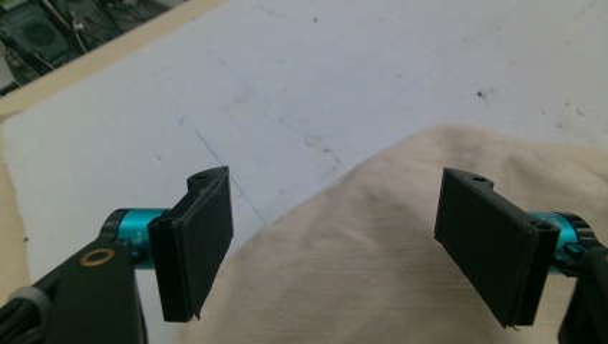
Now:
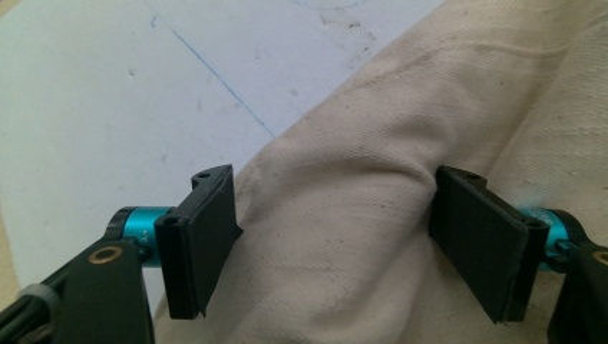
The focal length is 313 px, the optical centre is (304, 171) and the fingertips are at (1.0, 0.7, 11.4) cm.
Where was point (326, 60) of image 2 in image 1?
[306, 172]
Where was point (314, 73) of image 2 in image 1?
[297, 180]
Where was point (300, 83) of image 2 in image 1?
[287, 186]
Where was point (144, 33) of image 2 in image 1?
[172, 129]
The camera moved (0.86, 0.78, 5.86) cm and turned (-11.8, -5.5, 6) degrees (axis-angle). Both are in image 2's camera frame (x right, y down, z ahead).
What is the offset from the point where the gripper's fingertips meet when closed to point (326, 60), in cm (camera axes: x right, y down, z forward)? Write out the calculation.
Same point in image 1: (306, 172)
Lens distortion: small
Corrected for the turn = (306, 172) rotated by (11.8, 5.5, -6) degrees = (333, 105)
Shift in y = 105 − 60 = 45 px
Pixels from centre = 105 − 171 = -66 px
Depth = (focal length × move down − pixels from centre × move ahead) ÷ shift = (313 × 0.78 − (-66) × 5.86) ÷ 45 = (244.14 − (-386.76)) ÷ 45 = 630.9 ÷ 45 = 14.0 cm
Right of the camera = (x − centre x) × depth ÷ focal length = (326 − 304) × 14.0 ÷ 313 = 1.0 cm
Down from the camera = (y − centre y) × depth ÷ focal length = (60 − 171) × 14.0 ÷ 313 = -5.0 cm
Offset = (right, down, depth) − fingertips = (1.0, -5.0, 14.0) − (1.0, 0.7, 11.4) = (0.0, -5.7, 2.6) cm
If I closed now, would that point be between the fingertips? no
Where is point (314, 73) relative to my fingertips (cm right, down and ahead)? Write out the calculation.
Same point in image 1: (297, 180)
Lens distortion: small
Corrected for the turn = (297, 180) rotated by (11.8, 5.5, -6) degrees = (325, 114)
Shift in y = 114 − 73 = 41 px
Pixels from centre = 114 − 171 = -57 px
Depth = (focal length × move down − pixels from centre × move ahead) ÷ shift = (313 × 0.78 − (-57) × 5.86) ÷ 41 = (244.14 − (-334.02)) ÷ 41 = 578.16 ÷ 41 = 14.1 cm
Right of the camera = (x − centre x) × depth ÷ focal length = (314 − 304) × 14.1 ÷ 313 = 0.5 cm
Down from the camera = (y − centre y) × depth ÷ focal length = (73 − 171) × 14.1 ÷ 313 = -4.4 cm
Offset = (right, down, depth) − fingertips = (0.5, -4.4, 14.1) − (1.0, 0.7, 11.4) = (-0.5, -5.1, 2.7) cm
If I closed now, would that point be between the fingertips? no
